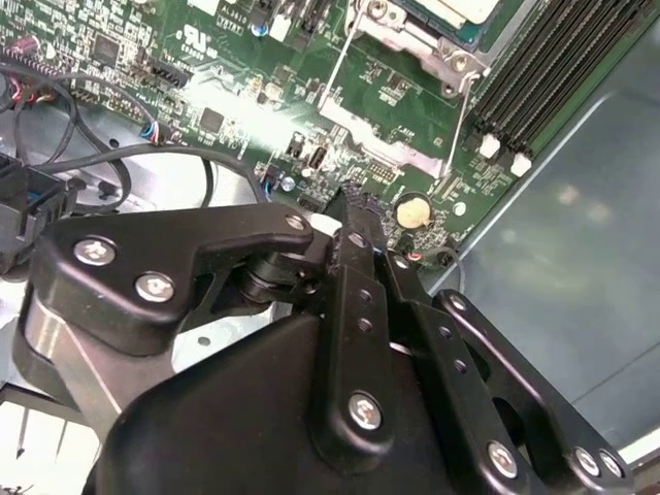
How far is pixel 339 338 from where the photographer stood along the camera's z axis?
76 millimetres

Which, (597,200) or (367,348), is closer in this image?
(367,348)

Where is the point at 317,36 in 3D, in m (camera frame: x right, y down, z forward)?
(-0.005, -0.099, 0.193)

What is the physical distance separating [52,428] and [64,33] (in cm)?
39.3

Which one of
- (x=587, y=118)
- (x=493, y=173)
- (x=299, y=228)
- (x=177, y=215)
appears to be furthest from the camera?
(x=493, y=173)

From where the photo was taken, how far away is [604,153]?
0.186 m

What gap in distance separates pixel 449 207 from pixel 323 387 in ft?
0.631

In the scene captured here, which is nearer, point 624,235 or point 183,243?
point 183,243

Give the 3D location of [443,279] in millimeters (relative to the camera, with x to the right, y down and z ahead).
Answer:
(73, 22, 257)

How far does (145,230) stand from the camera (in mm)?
81

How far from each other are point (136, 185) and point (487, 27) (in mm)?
213

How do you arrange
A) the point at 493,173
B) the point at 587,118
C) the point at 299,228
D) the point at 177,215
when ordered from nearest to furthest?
the point at 177,215, the point at 299,228, the point at 587,118, the point at 493,173

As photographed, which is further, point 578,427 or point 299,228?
point 299,228

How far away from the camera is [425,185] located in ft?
0.760

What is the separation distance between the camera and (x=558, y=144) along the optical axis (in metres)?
0.209

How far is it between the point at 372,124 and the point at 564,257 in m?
0.133

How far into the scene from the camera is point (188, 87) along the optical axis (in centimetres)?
20.7

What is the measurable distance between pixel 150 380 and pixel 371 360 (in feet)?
0.124

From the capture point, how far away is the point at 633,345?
26.8 cm

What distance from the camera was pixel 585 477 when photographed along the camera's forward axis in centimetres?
7.8

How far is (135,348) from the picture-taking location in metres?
0.067

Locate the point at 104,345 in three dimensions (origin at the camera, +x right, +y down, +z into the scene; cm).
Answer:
(-3.7, 1.7, 6.7)

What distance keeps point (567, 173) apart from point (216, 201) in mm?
198
